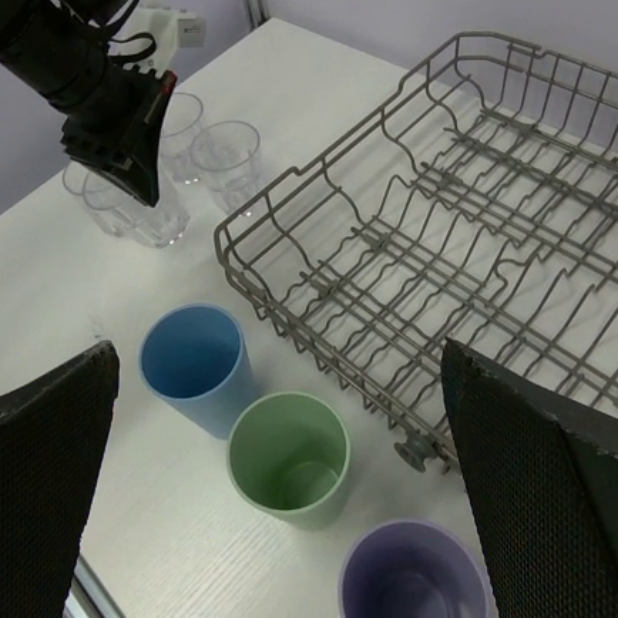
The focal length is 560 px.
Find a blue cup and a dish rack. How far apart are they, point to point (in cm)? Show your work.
Blue cup: pixel (195, 368), depth ~ 51.4 cm
Dish rack: pixel (531, 208), depth ~ 61.7 cm
Offset in the image plane ~ 39.1 cm
Depth offset = 61.7 - 51.4 = 10.3 cm
Distance = sqrt(offset in the image plane**2 + depth offset**2) = sqrt(39.1**2 + 10.3**2) = 40.4 cm
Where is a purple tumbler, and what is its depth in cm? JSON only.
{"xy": [407, 568], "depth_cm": 42.3}
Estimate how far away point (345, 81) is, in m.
0.80
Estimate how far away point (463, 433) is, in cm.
13.0
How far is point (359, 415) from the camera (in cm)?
51.8
